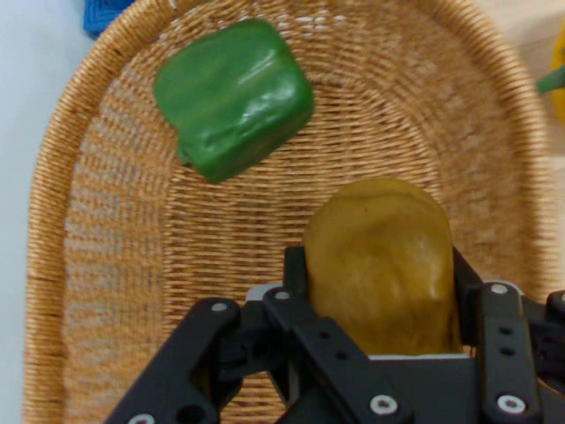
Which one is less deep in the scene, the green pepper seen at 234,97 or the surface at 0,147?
Closer: the green pepper seen at 234,97

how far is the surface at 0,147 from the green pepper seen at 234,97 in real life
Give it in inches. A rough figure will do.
Roughly 10 in in a straight line.

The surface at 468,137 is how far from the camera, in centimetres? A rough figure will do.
Somewhere near 28 cm.

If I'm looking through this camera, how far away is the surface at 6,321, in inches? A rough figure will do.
17 in or so.

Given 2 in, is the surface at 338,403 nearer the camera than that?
Nope.

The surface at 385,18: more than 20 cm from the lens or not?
Yep.

